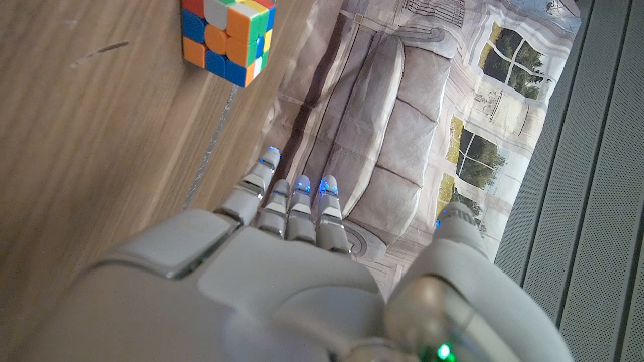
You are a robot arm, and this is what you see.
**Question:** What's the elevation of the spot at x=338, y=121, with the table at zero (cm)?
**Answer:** 17.6 cm

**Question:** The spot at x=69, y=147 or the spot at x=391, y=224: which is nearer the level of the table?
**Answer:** the spot at x=69, y=147

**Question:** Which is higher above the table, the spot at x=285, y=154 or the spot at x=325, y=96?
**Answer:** the spot at x=325, y=96

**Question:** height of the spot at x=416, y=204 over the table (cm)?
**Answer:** 44.3 cm

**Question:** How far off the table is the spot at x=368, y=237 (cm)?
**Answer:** 37.0 cm

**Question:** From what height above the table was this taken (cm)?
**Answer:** 13.0 cm

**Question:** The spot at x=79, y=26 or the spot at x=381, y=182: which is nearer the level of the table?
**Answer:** the spot at x=79, y=26

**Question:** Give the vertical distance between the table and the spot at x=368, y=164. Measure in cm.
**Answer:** 28.4 cm

